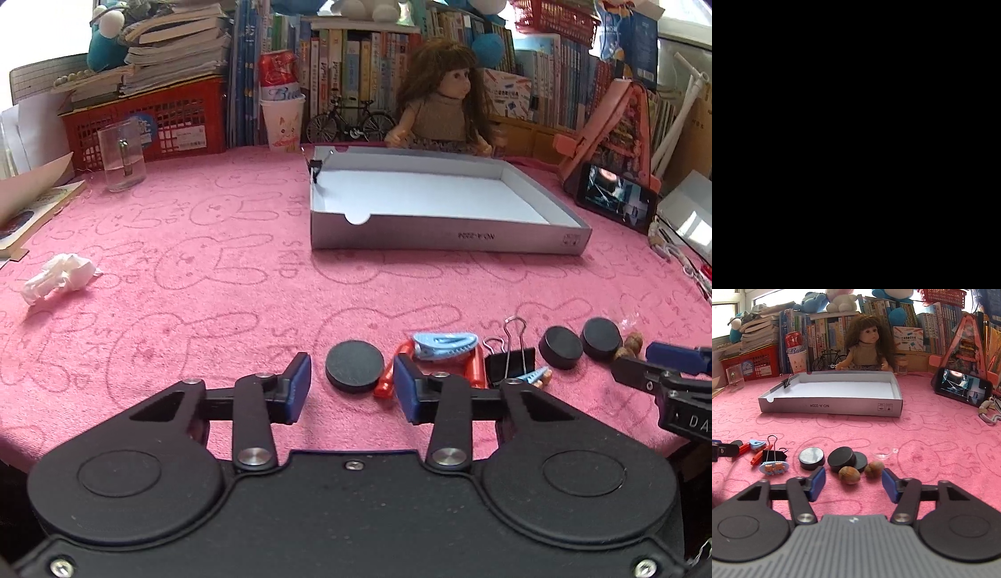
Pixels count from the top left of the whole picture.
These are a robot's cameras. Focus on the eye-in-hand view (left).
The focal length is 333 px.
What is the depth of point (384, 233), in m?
0.280
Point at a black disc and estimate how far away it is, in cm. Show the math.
Position in the image: (355, 366)
Edges: (327, 353), (379, 379)
Apparent size = √((379 − 327)² + (379 − 353)²) = 58 px
Actual size ≈ 3.3 cm
Depth = focal length × actual size / apparent size = 333 × 3.3 / 58 = 18.9 cm
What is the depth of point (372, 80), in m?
0.561
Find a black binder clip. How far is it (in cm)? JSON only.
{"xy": [510, 363], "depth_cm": 17.8}
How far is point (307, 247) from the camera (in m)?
0.289
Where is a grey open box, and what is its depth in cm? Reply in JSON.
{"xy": [446, 236], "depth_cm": 28.4}
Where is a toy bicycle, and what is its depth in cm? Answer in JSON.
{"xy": [352, 123], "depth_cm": 58.9}
